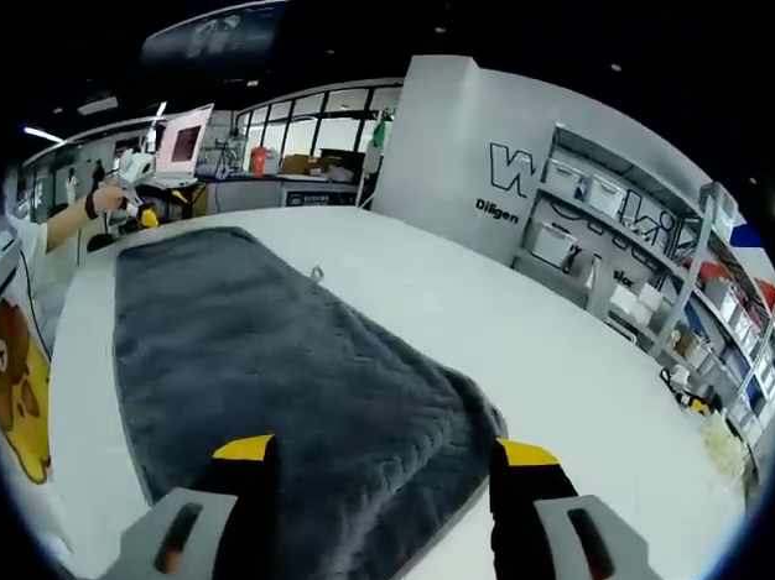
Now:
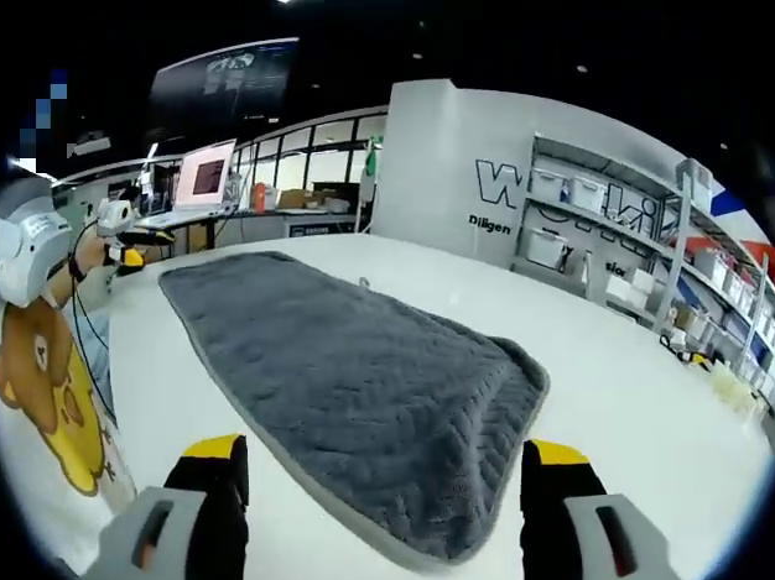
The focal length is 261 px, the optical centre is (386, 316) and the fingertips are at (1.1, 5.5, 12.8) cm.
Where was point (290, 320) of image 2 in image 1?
[211, 324]
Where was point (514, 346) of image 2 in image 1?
[473, 391]
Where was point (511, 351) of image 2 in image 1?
[468, 398]
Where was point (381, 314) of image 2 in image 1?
[315, 324]
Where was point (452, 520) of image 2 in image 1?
out of view
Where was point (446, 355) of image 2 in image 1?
[372, 398]
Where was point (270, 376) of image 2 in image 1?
[156, 405]
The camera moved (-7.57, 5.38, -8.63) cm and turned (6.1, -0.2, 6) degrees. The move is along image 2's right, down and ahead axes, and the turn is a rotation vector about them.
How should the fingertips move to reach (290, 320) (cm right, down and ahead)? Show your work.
Same point in image 1: (211, 324)
Lens distortion: too large to triangulate
Depth by eye ≈ 33.0 cm
Right of the camera ≈ -12.7 cm
Down from the camera ≈ 0.5 cm
Offset = (right, down, depth) - fingertips = (-12.7, 0.5, 33.0) - (1.1, 5.5, 12.8) = (-13.8, -5.0, 20.2) cm
Between the fingers? no
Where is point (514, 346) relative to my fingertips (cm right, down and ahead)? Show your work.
Same point in image 1: (473, 391)
Lens distortion: small
With the camera's turn undone = (473, 391) rotated by (-6.1, 0.2, -6) degrees = (486, 412)
Shift in y = 412 - 346 = 66 px
Pixels from centre = 412 - 316 = 96 px
Depth = (focal length × move down - pixels from centre × move ahead) / shift = (261 × 5.38 - 96 × (-8.63)) / 66 = (1404.18 - (-828.48)) / 66 = 2232.66 / 66 = 33.8 cm
Right of the camera ≈ 18.2 cm
Down from the camera ≈ 4.3 cm
Offset = (right, down, depth) - fingertips = (18.2, 4.3, 33.8) - (1.1, 5.5, 12.8) = (17.1, -1.2, 21.0) cm
Between the fingers? no
